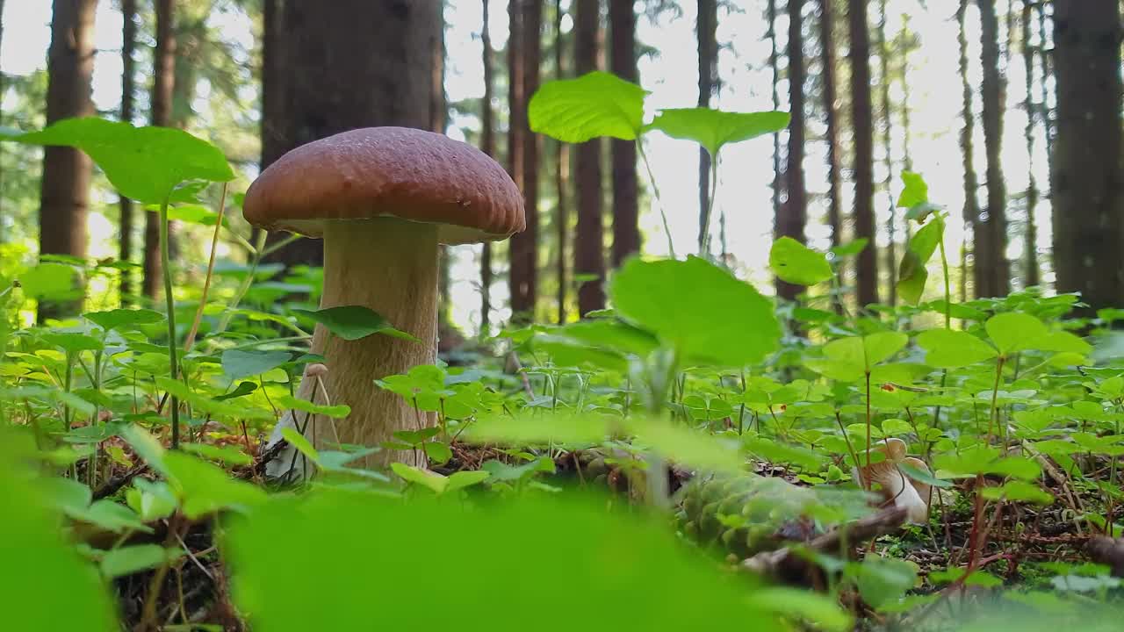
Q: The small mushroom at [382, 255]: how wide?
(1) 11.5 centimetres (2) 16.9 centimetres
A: 1
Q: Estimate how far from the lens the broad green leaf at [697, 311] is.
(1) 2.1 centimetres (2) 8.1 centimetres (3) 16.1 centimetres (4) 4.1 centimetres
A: 3
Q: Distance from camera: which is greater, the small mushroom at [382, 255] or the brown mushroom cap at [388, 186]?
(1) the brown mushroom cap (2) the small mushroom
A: 2
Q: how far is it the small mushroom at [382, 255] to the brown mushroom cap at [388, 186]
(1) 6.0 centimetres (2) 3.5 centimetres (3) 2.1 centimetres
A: 1
